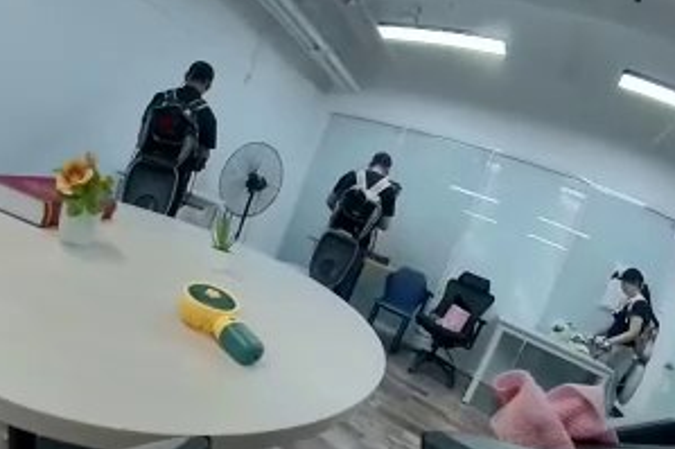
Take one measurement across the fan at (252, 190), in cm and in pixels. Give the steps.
Actual size ≈ 63.5 cm
Opposite edges: (226, 164), (268, 206)
Size in pixels = √((268 - 226)² + (206 - 164)²) = 59 px
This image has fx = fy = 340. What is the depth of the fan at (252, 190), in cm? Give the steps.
Distance from the camera = focal length · actual size / size in pixels = 340 · 63.5 / 59 = 365.9 cm
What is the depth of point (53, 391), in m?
0.235
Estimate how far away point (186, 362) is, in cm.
36.6
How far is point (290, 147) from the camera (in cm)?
453.8
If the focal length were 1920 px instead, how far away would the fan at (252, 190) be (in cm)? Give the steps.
Distance from the camera = focal length · actual size / size in pixels = 1920 · 63.5 / 59 = 2066.4 cm
